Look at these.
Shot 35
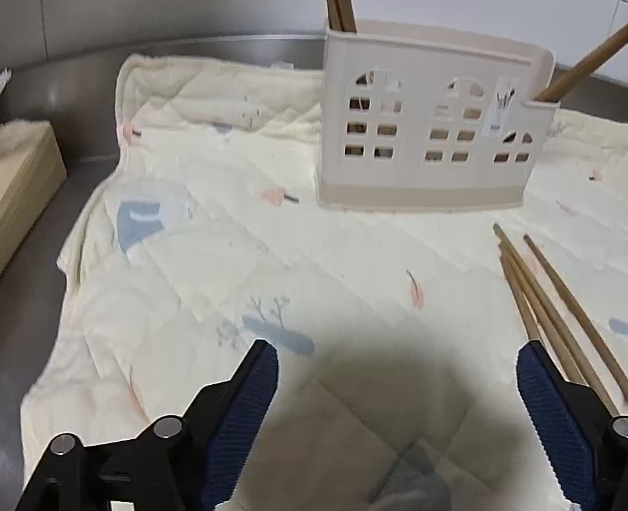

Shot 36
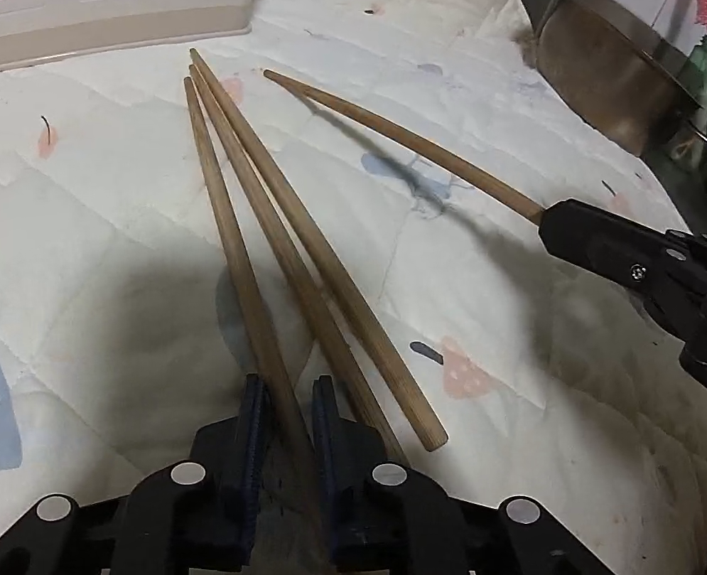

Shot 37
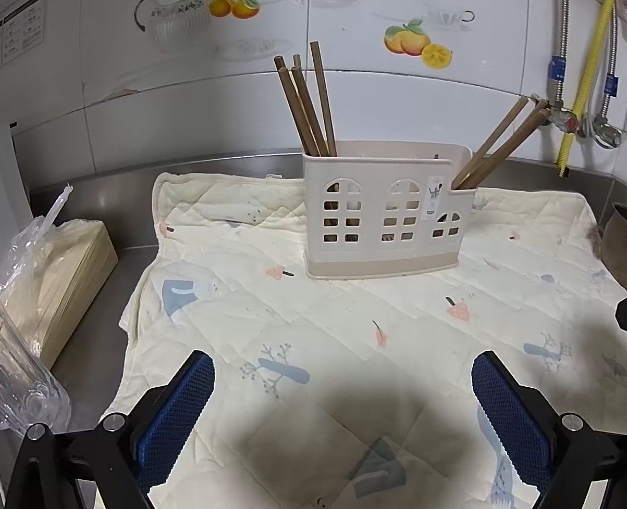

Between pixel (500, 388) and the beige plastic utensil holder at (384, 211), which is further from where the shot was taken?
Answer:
the beige plastic utensil holder at (384, 211)
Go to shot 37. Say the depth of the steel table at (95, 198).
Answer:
about 39.8 centimetres
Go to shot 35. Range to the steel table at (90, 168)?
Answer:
about 38.9 centimetres
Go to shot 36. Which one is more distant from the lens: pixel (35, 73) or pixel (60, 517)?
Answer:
pixel (35, 73)
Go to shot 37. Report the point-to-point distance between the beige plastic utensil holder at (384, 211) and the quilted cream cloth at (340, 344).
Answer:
about 14.0 centimetres
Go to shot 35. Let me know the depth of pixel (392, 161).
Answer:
about 29.4 centimetres
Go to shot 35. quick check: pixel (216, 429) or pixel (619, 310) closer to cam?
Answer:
pixel (216, 429)
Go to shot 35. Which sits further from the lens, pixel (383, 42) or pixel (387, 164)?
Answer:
pixel (387, 164)
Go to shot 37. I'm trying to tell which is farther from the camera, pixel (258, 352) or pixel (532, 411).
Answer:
pixel (258, 352)
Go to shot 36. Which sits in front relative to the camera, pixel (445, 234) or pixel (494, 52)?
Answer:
pixel (445, 234)
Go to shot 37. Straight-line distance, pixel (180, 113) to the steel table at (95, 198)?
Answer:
about 18.2 centimetres
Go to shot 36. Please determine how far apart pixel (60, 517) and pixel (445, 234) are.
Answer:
about 17.3 centimetres
